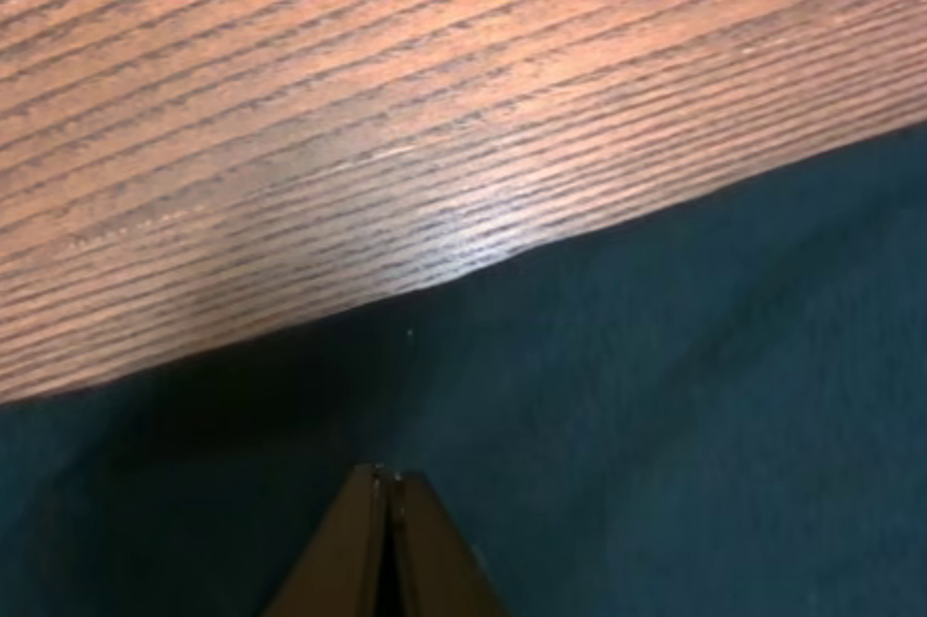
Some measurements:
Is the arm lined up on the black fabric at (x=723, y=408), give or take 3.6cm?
Nope.
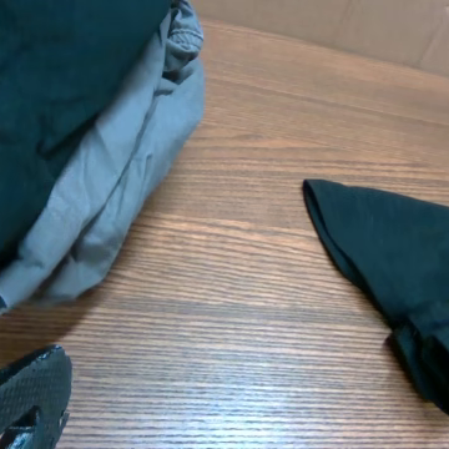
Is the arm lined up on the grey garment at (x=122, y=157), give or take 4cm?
Nope.
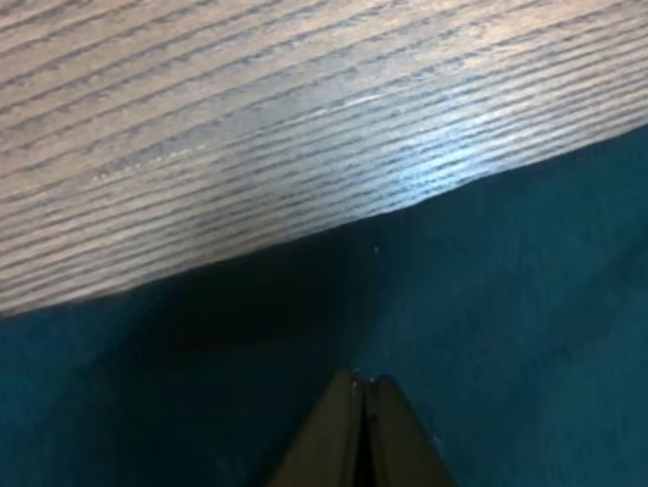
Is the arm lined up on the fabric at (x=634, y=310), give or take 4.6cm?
Nope.
